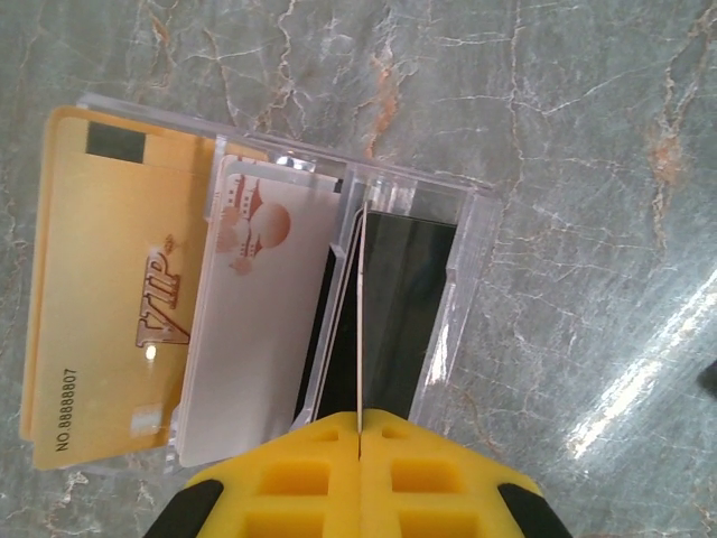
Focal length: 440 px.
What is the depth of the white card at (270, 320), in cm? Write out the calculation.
Actual span ≈ 3.5 cm
Edge pixels: (196, 307), (312, 328)
Span in the image = √((312 − 196)² + (328 − 307)²) = 118 px
Distance = focal length × actual span ÷ span in the image = 440 × 3.5 ÷ 118 = 13.1 cm
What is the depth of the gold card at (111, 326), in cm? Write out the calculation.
Actual span ≈ 9.4 cm
Edge pixels: (99, 458), (131, 119)
Span in the image = √((131 − 99)² + (458 − 119)²) = 341 px
Distance = focal length × actual span ÷ span in the image = 440 × 9.4 ÷ 341 = 12.1 cm
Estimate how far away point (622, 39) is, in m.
0.147
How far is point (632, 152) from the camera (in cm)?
15.3
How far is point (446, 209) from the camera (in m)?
0.162
